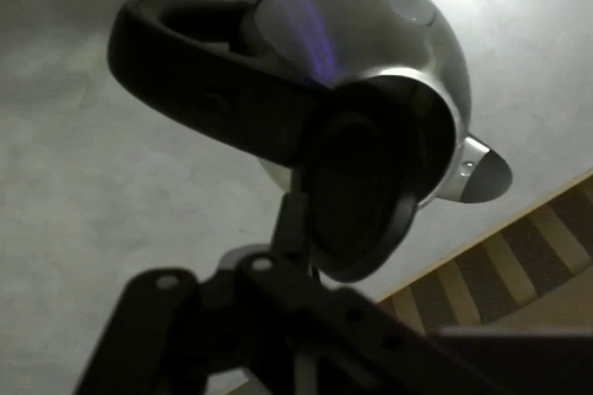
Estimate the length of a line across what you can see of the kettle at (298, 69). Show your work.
Physical size ≈ 18.2 cm
Opposite edges: (109, 43), (470, 93)
Size in pixels = √((470 - 109)² + (93 - 43)²) = 364 px
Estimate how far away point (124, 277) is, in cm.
52.9
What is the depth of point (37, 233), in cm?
49.9
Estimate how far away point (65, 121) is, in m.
0.46
